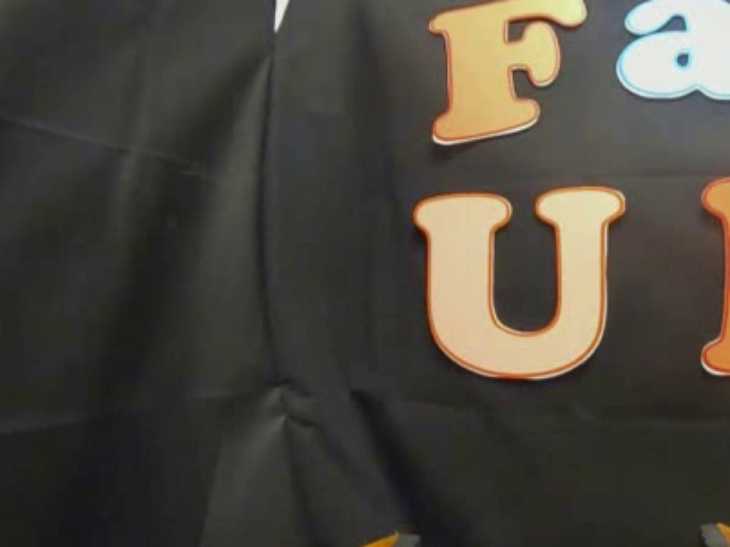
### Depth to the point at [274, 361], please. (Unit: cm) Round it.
Its depth is about 98cm.

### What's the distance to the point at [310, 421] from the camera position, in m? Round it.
Close to 0.96m.

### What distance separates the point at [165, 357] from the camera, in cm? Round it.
The depth is 78cm.

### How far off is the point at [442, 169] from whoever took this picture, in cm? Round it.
The depth is 92cm.

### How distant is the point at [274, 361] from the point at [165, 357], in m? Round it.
Roughly 0.24m.

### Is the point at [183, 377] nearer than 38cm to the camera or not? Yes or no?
no

